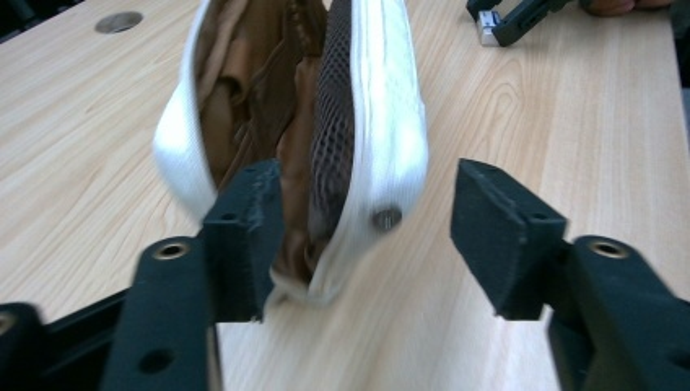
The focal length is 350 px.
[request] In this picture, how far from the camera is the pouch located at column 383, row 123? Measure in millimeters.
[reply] 101
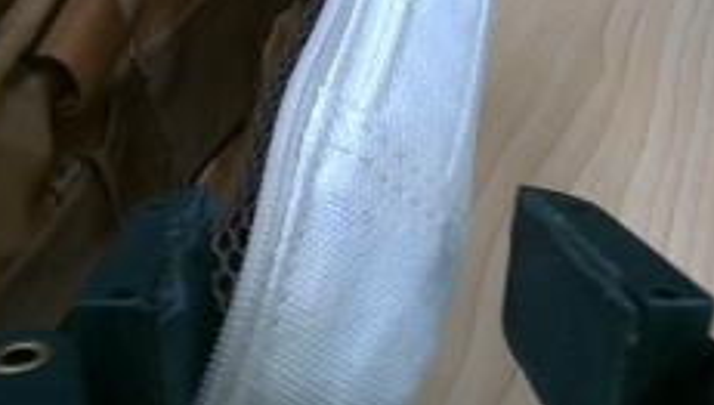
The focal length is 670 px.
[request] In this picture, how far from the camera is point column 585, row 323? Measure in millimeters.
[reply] 84
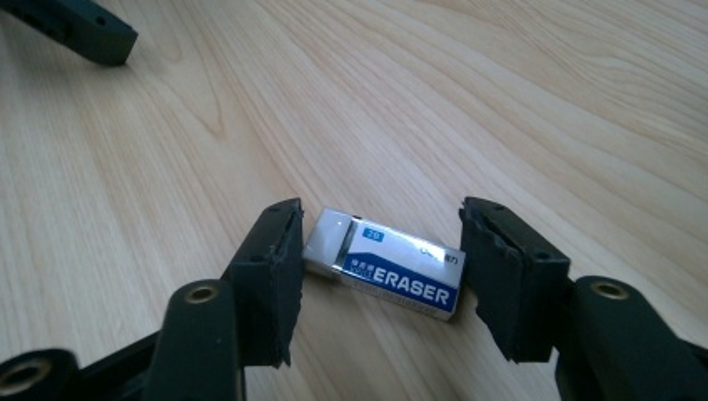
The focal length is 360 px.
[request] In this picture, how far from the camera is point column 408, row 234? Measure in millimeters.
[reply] 86
